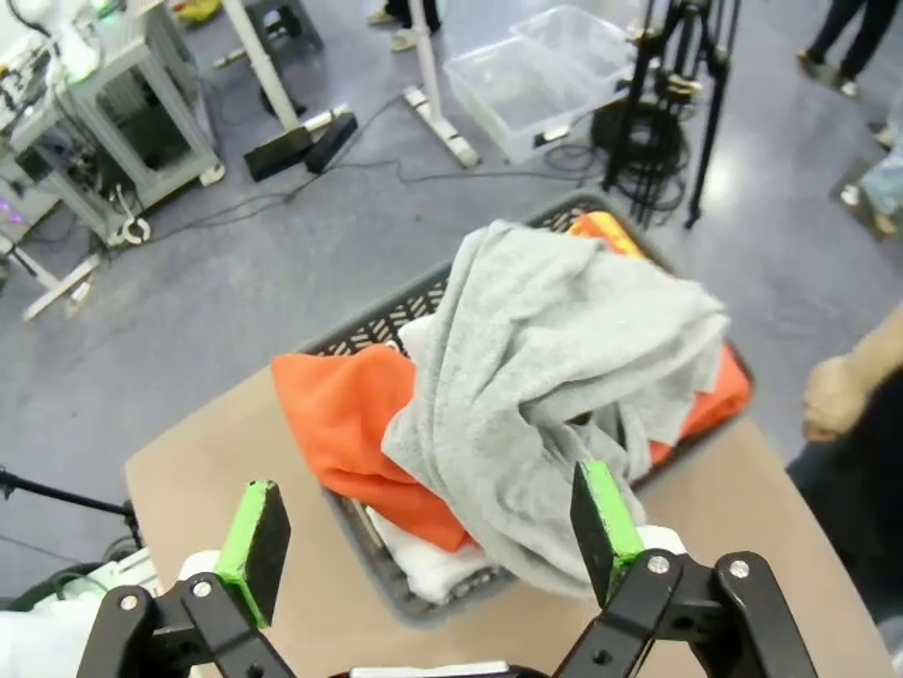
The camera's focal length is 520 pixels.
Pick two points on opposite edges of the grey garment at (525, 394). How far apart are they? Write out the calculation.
Actual span ≈ 13.9 cm
Endpoints: (424, 350), (648, 448)
Span in the image = √((648 - 424)² + (448 - 350)²) = 244 px
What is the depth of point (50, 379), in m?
1.635
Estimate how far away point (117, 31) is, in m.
1.339
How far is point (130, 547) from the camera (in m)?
1.350
